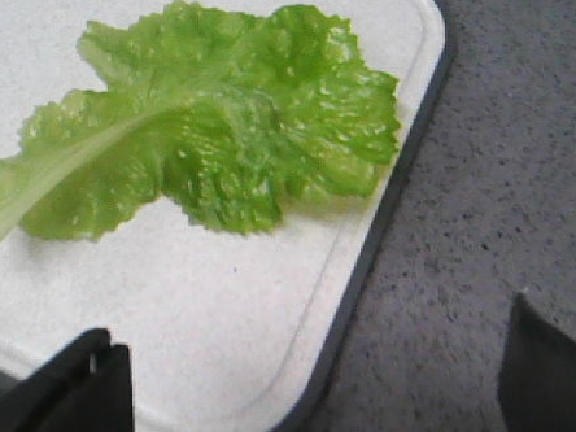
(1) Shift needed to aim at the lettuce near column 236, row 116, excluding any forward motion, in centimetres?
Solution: left: 2.7 centimetres, then up: 1.7 centimetres
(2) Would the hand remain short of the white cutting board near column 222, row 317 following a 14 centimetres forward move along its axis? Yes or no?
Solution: no
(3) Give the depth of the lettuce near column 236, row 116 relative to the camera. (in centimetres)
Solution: 23.0 centimetres
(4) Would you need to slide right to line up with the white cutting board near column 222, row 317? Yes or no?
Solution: no
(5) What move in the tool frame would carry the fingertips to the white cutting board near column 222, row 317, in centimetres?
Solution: left: 3.1 centimetres, then down: 4.6 centimetres, then forward: 9.3 centimetres
